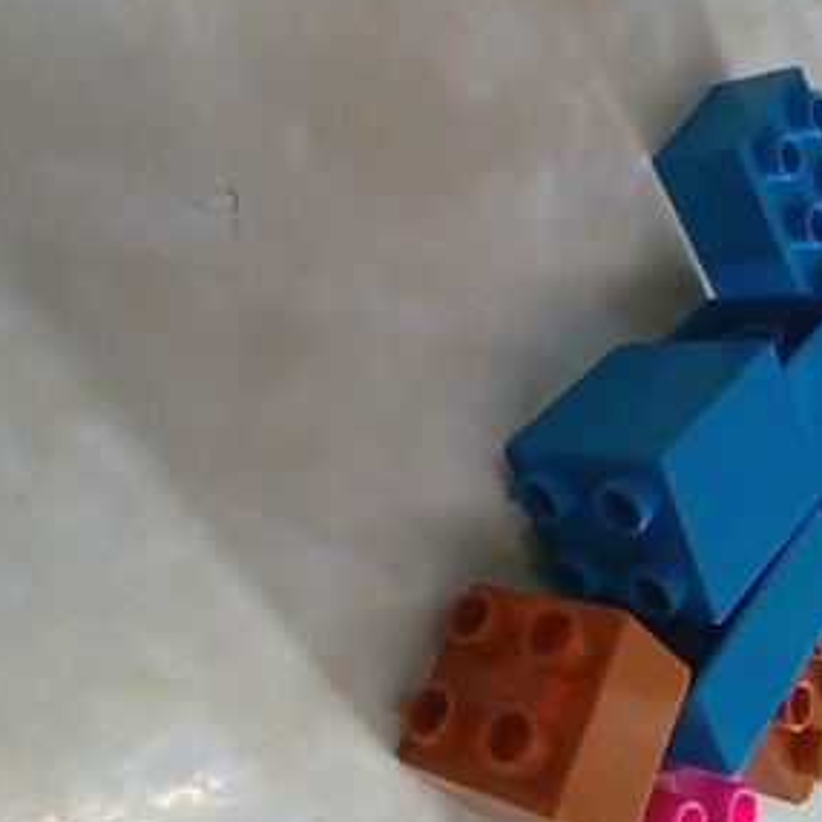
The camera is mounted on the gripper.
[request] Taking x as the pixel column, increasing rightward, which object would argmin over x return: the orange lego located at (541,717) or the orange-brown lego brick located at (783,768)?
[reply] the orange lego
[request] With the camera turned upside down around its lens axis, which side of the orange lego located at (541,717) would the orange-brown lego brick located at (783,768) be on, left or right?
[reply] left
[request] With the gripper at the image centre, which of its sides is less likely to bump the blue brick located at (751,171), right or left?
[reply] left
